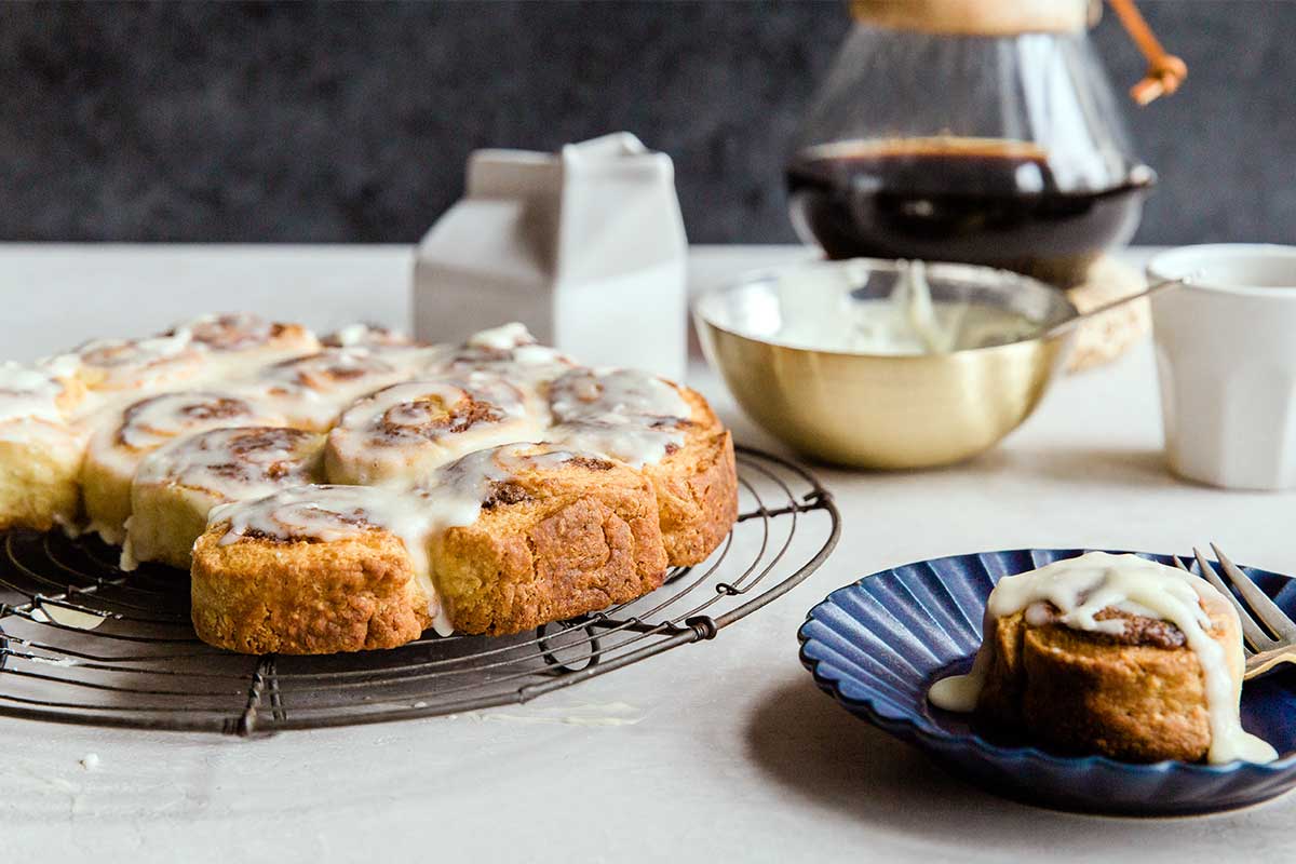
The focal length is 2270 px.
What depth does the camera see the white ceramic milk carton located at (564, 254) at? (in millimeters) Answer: I'd estimate 844 millimeters.
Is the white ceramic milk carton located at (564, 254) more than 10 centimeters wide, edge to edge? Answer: No
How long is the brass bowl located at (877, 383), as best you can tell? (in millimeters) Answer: Best guess, 119 millimeters.
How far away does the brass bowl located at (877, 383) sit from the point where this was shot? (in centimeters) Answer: About 74.9 centimeters from the camera.
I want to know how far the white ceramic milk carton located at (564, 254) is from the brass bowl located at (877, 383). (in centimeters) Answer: Roughly 15.2 centimeters in a straight line.
